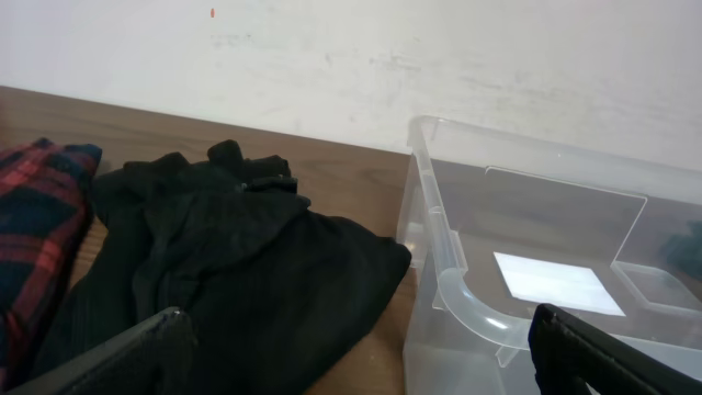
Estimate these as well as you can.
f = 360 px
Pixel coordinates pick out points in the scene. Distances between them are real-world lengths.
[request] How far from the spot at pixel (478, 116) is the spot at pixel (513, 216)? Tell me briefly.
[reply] Just about 23 cm.
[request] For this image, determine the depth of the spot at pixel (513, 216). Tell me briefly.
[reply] 42 cm from the camera.
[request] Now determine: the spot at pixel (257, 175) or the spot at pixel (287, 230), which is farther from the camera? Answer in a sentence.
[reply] The spot at pixel (257, 175) is more distant.
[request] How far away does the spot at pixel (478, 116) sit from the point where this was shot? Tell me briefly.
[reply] Roughly 59 cm.
